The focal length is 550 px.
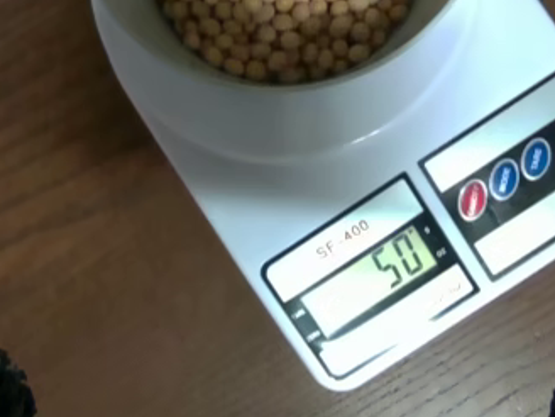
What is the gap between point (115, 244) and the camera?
0.239m

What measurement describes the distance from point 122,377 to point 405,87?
0.166 meters

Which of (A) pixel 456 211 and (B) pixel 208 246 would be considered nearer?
(A) pixel 456 211

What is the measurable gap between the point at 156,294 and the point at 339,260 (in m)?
0.082

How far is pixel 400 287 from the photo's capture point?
0.695 ft

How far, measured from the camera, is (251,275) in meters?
0.212

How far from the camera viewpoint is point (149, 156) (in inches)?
9.37

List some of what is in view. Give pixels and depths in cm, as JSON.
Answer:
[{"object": "bowl", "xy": [307, 111], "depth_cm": 17.8}]

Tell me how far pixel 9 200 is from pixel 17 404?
0.550 feet

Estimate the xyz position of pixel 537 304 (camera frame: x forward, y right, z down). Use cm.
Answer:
(22.5, 10.8, 4.0)

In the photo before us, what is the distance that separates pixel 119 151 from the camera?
23.9 cm

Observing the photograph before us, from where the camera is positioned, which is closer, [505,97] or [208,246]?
[505,97]

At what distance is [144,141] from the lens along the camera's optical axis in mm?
238

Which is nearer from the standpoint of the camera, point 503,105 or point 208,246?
point 503,105

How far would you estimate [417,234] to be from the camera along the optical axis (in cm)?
21.0

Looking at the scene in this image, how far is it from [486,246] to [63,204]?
6.97 inches

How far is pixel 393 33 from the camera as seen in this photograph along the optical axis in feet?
0.600

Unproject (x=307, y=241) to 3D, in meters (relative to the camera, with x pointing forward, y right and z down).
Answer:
(0.210, 0.011, 0.012)
